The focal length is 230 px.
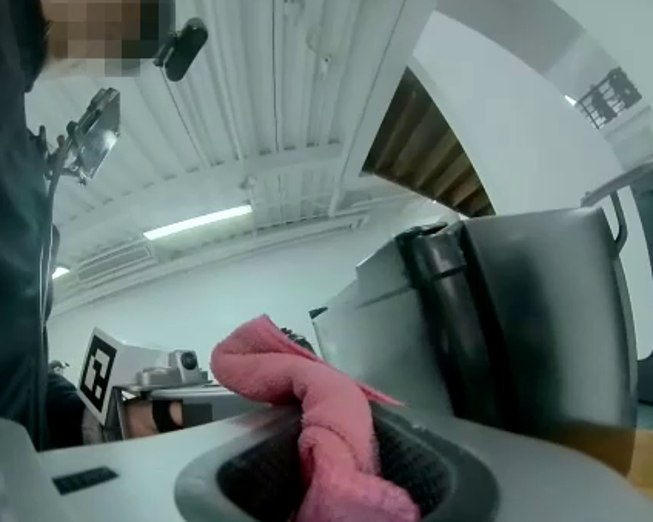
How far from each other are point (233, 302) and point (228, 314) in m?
0.20

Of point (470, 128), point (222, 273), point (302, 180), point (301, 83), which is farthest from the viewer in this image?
point (222, 273)

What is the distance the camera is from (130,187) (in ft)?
6.46

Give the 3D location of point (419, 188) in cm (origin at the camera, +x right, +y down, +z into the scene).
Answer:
(116.8, -93.6, 280.3)

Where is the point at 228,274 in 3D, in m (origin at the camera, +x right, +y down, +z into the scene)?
(-1.553, 0.198, 3.545)

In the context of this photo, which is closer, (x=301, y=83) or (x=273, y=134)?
(x=301, y=83)

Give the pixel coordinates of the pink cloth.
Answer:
[324, 462]

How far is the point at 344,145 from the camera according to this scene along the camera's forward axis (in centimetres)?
227.4

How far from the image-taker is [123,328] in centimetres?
298.0

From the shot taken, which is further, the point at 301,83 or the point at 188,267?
the point at 188,267

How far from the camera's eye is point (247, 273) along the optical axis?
3.60 m

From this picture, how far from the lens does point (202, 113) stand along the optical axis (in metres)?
1.63

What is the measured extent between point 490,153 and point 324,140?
1749 millimetres

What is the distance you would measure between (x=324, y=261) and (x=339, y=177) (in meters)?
1.52

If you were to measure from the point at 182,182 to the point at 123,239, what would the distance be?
1.32m

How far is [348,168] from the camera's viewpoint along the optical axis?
255.1cm

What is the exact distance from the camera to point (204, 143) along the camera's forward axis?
1.93 metres

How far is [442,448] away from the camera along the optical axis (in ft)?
0.18
